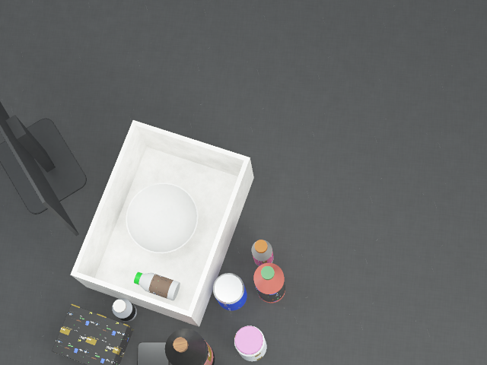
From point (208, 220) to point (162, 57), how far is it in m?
0.466

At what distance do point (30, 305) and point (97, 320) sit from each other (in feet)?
0.684

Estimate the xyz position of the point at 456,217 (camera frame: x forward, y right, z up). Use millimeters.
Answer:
(2387, 528, -87)

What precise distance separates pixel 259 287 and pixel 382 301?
33.1cm

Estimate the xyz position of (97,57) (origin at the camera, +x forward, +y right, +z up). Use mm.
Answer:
(2570, -388, 333)

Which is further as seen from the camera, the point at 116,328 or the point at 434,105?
the point at 434,105

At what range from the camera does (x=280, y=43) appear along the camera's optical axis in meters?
2.546

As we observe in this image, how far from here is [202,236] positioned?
241.3 cm

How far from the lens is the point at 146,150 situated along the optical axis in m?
2.486

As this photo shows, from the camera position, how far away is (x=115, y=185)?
2.320 metres

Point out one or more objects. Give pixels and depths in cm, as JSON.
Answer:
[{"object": "bottle", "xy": [157, 284], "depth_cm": 233.8}, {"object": "box", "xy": [92, 338], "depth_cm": 228.6}]

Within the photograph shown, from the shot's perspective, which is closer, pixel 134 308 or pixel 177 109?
pixel 134 308

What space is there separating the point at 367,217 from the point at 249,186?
11.95 inches

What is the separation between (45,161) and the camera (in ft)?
7.920

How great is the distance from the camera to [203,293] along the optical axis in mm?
2254

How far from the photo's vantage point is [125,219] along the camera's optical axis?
7.784ft

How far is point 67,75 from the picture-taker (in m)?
2.561
